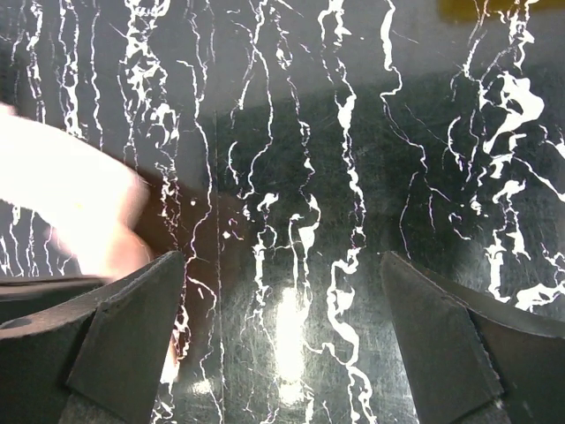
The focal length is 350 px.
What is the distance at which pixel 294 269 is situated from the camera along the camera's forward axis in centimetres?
30.7

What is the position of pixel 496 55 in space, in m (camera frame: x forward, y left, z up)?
(0.251, -0.155, 0.118)

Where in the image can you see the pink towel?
(71, 203)

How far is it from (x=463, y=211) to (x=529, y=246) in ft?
0.161

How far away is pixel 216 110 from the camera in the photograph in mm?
334

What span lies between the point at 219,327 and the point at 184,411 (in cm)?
10.0

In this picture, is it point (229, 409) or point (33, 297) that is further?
point (229, 409)

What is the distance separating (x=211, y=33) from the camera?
1.101 ft

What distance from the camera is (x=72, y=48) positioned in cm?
40.2

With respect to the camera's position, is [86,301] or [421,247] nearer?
[86,301]

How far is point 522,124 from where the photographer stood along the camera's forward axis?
0.246 metres

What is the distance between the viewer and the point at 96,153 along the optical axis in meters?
0.387

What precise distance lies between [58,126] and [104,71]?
0.092 meters

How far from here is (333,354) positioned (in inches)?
11.63

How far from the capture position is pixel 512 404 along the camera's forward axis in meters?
0.068

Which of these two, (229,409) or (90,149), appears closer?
(229,409)

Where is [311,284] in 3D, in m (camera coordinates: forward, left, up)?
(0.302, -0.022, -0.060)

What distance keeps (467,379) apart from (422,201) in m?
0.205
